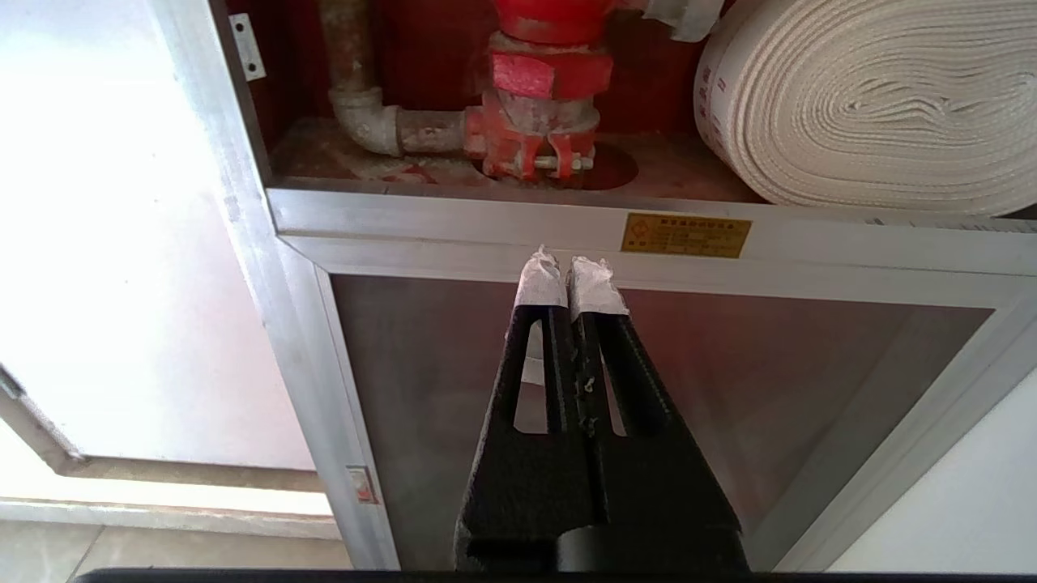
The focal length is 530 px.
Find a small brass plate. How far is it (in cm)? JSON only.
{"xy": [686, 234], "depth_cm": 38.9}
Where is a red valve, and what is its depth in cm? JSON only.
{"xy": [550, 121], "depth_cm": 38.9}
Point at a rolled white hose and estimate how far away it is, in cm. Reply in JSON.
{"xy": [874, 105], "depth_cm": 36.6}
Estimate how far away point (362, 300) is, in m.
0.448
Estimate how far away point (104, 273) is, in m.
0.731
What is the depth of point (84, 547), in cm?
110.8
